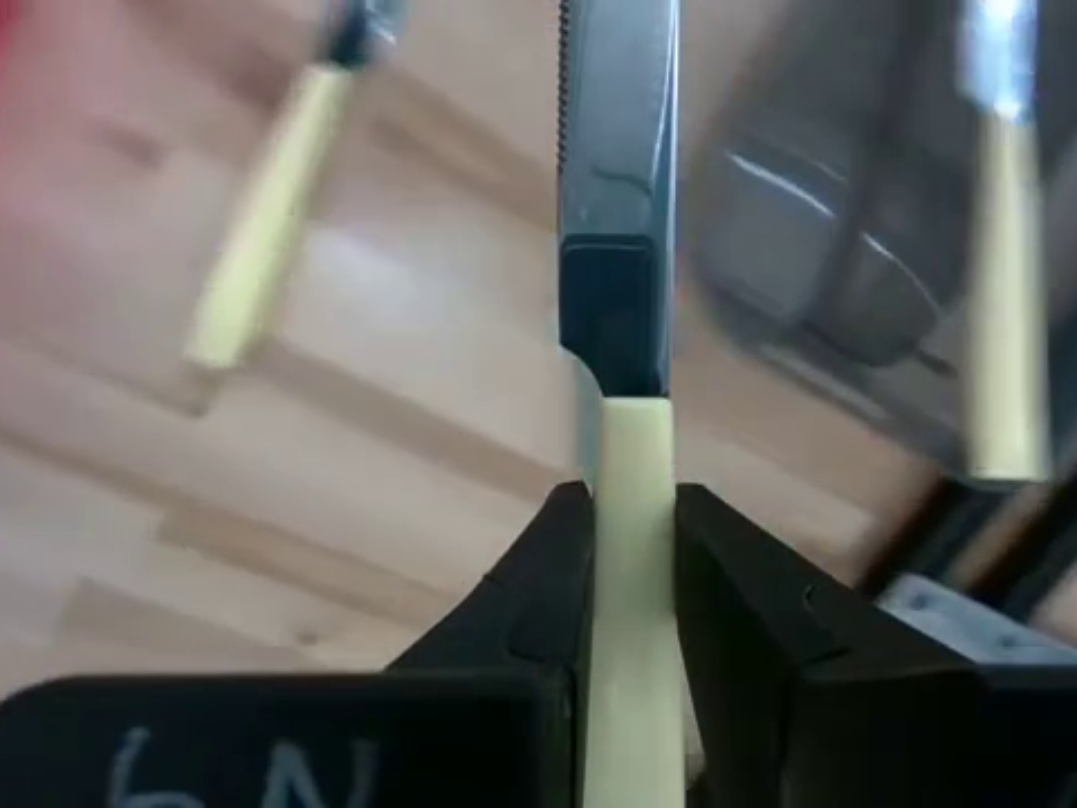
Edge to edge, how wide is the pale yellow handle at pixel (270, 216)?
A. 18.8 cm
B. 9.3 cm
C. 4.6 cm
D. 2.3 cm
D.

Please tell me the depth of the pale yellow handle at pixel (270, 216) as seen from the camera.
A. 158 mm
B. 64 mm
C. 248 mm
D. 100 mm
C.

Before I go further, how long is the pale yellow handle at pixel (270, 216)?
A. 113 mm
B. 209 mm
A.

